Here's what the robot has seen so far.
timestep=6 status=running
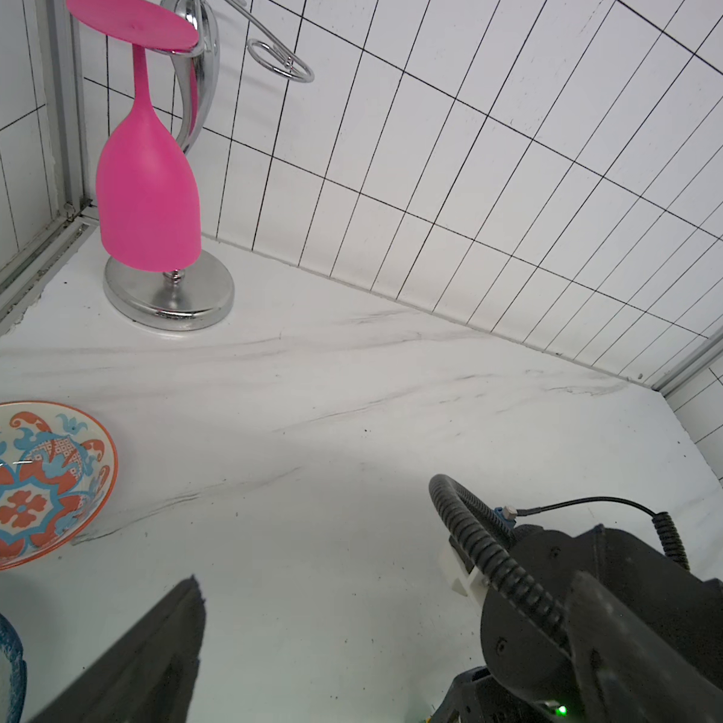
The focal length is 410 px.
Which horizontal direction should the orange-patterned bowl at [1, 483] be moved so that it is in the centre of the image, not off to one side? right
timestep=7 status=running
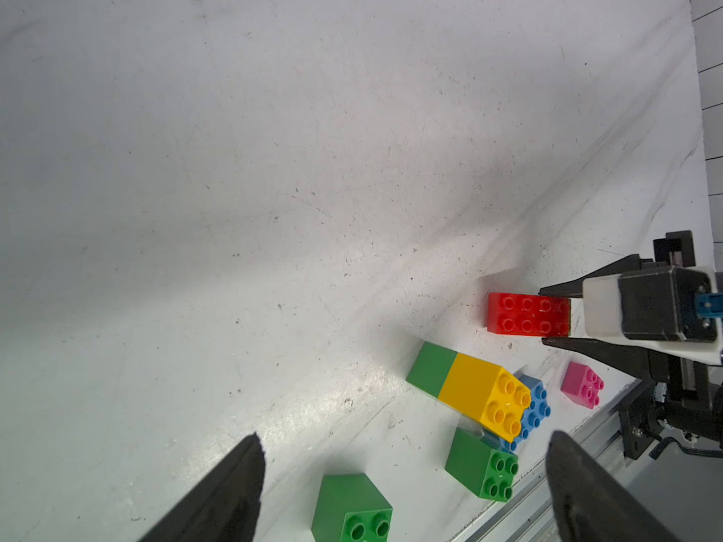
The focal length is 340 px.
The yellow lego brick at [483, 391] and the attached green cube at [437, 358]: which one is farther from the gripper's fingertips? attached green cube
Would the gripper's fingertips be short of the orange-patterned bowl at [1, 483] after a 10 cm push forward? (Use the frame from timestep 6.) yep
